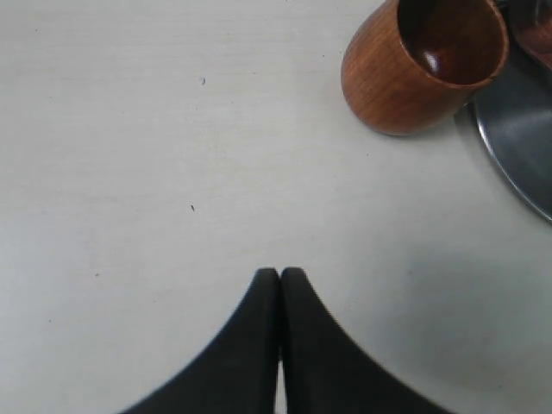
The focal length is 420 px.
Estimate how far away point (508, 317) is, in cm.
27.4
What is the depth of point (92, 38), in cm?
25.0
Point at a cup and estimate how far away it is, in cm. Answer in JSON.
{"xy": [395, 60], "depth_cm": 21.4}
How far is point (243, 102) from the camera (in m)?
0.264
